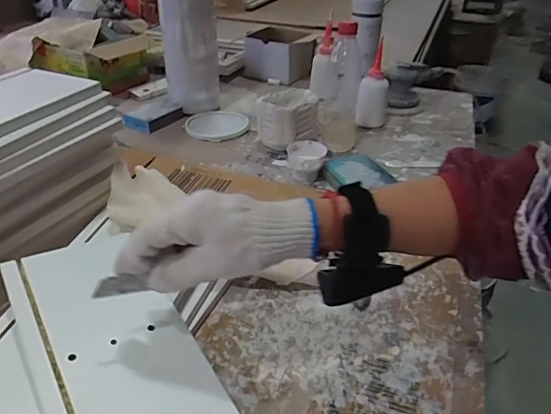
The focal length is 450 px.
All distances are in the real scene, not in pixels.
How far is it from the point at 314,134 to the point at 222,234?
1.863ft

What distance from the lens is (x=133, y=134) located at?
33.04 inches

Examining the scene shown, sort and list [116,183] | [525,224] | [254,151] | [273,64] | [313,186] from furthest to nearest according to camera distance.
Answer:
[273,64] > [254,151] > [313,186] > [116,183] > [525,224]

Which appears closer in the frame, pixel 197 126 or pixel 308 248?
pixel 308 248

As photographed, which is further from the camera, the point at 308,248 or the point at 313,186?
the point at 313,186

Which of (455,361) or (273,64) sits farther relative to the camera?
(273,64)

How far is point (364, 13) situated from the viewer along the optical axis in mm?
894

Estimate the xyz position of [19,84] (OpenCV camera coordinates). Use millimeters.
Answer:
(-294, -141, 520)

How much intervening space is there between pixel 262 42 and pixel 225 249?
2.909 ft

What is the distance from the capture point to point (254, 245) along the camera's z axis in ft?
1.068

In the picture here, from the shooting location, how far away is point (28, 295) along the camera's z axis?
391 millimetres

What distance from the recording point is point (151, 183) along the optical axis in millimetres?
561

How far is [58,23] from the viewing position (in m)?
1.024

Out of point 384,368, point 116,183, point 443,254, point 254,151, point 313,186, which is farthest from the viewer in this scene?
point 254,151

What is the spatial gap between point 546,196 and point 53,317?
0.391 metres

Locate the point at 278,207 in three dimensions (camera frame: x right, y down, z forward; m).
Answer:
(0.002, 0.000, 0.350)

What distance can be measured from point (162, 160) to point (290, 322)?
15.93 inches

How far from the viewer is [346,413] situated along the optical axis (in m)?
0.400

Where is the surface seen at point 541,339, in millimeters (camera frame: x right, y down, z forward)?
(804, 401, 1369)

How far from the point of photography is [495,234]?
338 mm

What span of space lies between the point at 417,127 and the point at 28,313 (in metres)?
0.801

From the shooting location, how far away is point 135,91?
1024mm

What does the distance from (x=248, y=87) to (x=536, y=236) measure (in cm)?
89.1
